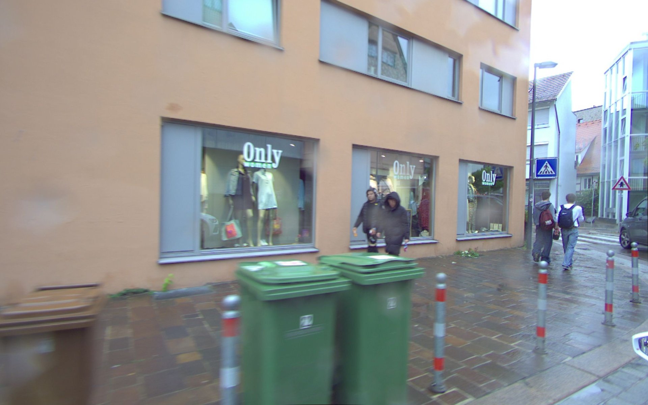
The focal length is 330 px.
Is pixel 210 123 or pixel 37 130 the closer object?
pixel 37 130

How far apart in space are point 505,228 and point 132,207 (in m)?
11.0

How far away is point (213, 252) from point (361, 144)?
155 inches

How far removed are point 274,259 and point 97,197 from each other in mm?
3026

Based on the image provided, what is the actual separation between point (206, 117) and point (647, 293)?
7.56 meters

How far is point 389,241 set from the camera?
6392 mm

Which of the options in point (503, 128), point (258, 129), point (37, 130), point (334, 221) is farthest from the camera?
point (503, 128)

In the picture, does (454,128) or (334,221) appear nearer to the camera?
(334,221)

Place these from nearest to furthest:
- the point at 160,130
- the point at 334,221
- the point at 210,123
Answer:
1. the point at 160,130
2. the point at 210,123
3. the point at 334,221

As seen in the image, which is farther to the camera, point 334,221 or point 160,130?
point 334,221

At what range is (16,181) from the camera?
435 centimetres

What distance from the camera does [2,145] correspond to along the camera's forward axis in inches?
168

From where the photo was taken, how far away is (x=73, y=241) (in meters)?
4.69

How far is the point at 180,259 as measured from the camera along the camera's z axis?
545 centimetres

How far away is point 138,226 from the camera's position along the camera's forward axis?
5128 mm

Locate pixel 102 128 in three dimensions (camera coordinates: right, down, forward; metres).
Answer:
(-3.27, -1.08, 4.85)

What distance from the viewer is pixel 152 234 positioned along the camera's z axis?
17.2 feet

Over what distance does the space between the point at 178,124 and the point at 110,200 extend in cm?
156

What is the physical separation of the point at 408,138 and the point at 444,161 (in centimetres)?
155

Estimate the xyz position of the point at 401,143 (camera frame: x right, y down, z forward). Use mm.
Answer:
(1877, -1472, 8295)

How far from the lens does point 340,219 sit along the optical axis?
24.0 feet

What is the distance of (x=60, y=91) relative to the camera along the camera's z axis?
179 inches

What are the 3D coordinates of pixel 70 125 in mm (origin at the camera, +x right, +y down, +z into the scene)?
(-3564, -1070, 4622)
